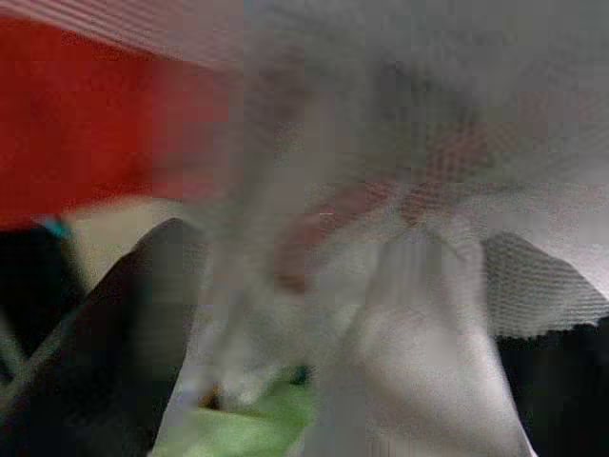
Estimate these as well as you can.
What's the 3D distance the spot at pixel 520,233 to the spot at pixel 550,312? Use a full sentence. The Euclidean distance from the spot at pixel 520,233 to the spot at pixel 550,312 measures 16 millimeters.
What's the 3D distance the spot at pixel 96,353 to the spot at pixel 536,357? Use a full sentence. The Euclidean distance from the spot at pixel 96,353 to the spot at pixel 536,357 measures 73 millimeters.
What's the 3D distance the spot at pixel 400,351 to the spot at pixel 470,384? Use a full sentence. The Euclidean distance from the spot at pixel 400,351 to the spot at pixel 470,384 measures 14 millimeters.
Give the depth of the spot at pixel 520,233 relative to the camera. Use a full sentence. Looking through the camera, the spot at pixel 520,233 is about 76 millimeters away.
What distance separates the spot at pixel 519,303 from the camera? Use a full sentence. Along the camera's viewing axis, the spot at pixel 519,303 is 72 millimeters out.
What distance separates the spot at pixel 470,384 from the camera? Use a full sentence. The distance between the lens and the spot at pixel 470,384 is 75 millimeters.
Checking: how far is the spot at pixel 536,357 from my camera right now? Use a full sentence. Along the camera's viewing axis, the spot at pixel 536,357 is 69 millimeters out.
